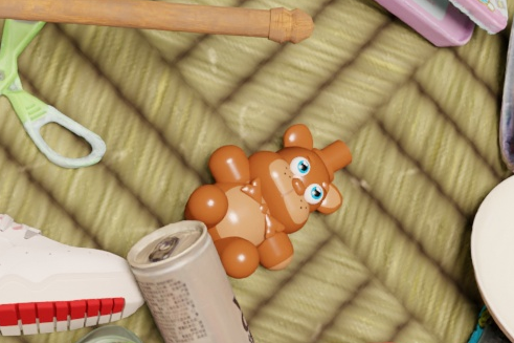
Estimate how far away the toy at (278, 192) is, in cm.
65.6
